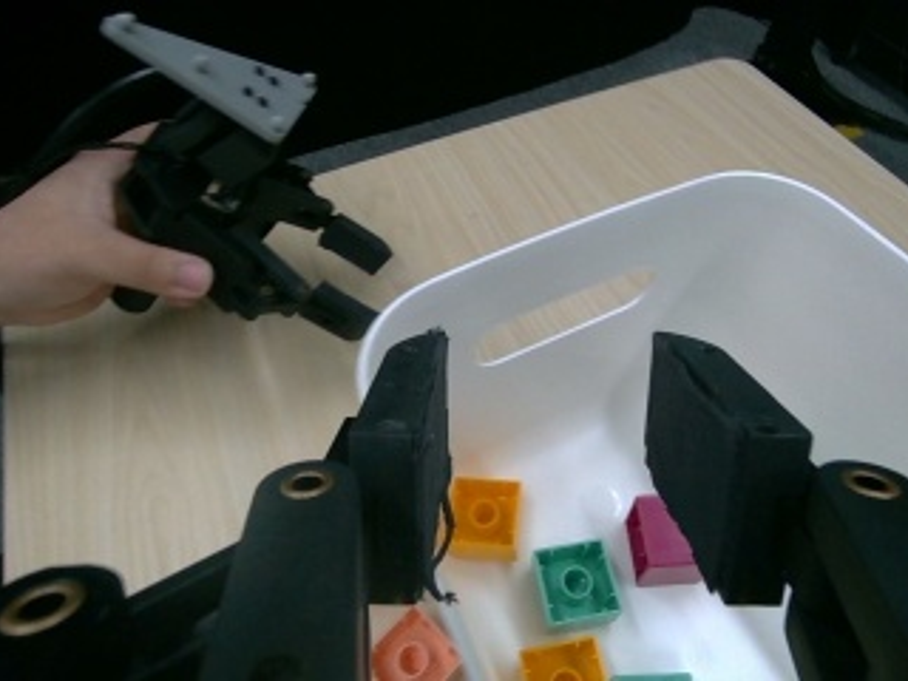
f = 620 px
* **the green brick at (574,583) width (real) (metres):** 0.033
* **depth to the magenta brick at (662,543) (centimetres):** 26.5
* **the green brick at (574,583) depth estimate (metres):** 0.270
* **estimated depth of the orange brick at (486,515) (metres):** 0.284
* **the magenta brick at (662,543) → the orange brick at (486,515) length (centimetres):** 7.9
